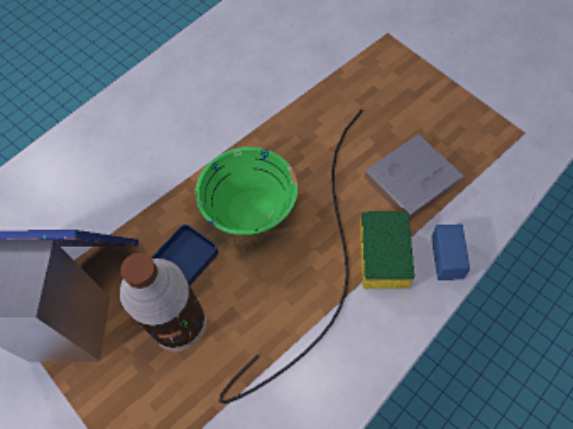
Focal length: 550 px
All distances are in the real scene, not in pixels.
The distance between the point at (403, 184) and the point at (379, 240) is 0.10m.
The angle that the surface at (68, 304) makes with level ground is 90 deg.
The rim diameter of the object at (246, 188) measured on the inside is 0.11m.
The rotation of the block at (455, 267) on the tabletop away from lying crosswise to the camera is 90 deg.
